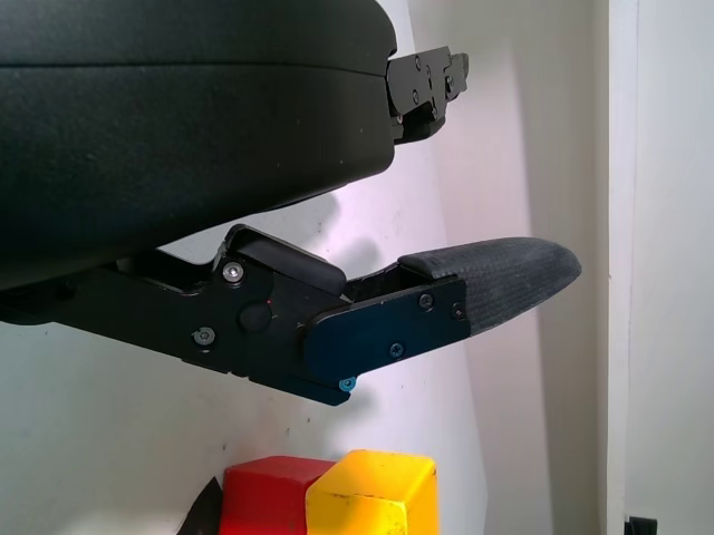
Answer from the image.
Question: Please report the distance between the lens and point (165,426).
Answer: The distance from the camera to point (165,426) is 189 millimetres.

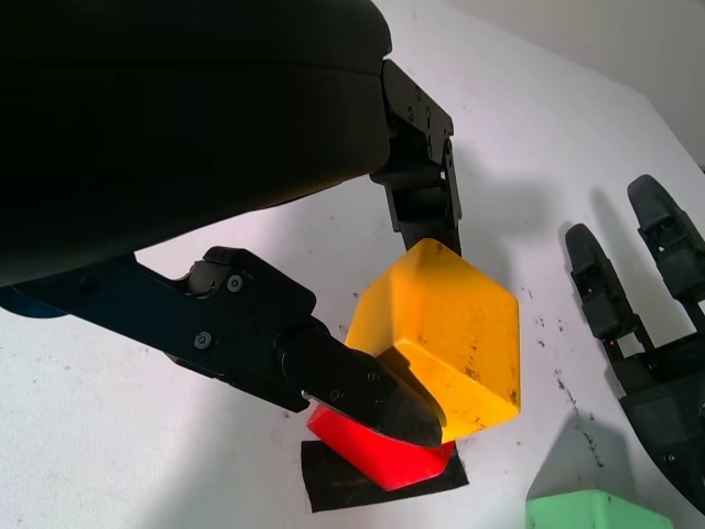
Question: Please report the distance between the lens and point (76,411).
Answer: The distance from the camera to point (76,411) is 168 millimetres.

